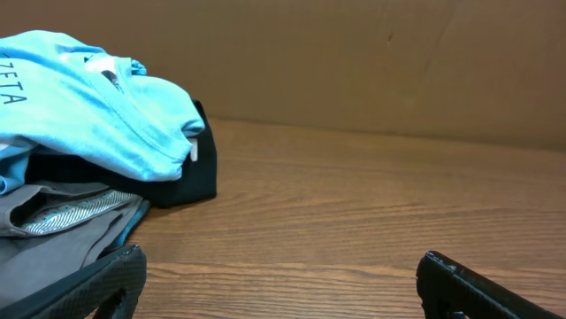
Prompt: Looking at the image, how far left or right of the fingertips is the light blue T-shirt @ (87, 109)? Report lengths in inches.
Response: Left: 7 inches.

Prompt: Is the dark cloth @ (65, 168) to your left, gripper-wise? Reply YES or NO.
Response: YES.

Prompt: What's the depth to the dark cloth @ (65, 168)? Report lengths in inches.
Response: 11 inches.

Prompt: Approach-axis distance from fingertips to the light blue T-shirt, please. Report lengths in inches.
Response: 7 inches.

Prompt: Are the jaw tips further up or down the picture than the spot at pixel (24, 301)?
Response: Up.

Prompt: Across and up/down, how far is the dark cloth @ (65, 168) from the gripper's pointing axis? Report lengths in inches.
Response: Left: 8 inches, down: 2 inches.

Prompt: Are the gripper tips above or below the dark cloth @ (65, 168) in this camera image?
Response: Below.

